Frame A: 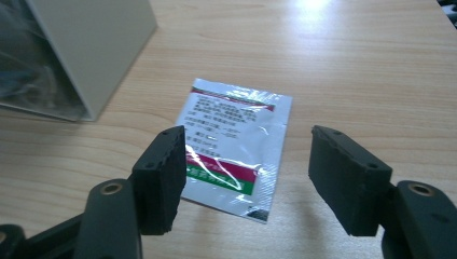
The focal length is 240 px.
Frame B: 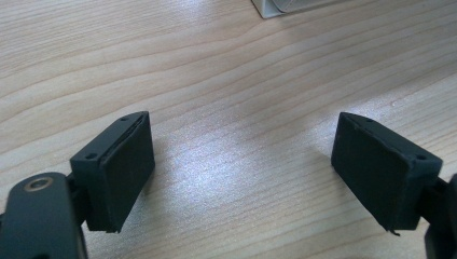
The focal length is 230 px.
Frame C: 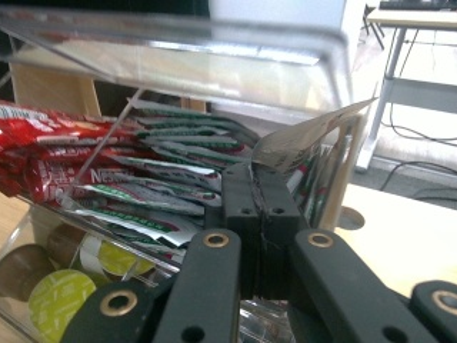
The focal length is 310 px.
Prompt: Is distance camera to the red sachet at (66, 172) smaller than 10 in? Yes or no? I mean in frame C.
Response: Yes.

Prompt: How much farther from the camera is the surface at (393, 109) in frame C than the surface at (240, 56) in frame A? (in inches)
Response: 80.8 in.

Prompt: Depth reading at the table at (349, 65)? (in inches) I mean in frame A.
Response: 6.8 in.

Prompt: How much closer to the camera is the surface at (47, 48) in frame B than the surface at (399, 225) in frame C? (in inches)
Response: 12.0 in.

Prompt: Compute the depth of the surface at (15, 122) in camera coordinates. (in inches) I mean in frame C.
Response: 5.9 in.

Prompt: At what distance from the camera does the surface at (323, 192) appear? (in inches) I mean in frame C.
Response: 5.5 in.

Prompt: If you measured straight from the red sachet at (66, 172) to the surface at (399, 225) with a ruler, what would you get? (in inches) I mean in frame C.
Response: 16.7 in.

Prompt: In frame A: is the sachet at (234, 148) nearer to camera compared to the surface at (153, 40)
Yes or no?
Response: Yes.

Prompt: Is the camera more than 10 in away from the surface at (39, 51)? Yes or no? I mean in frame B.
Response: No.

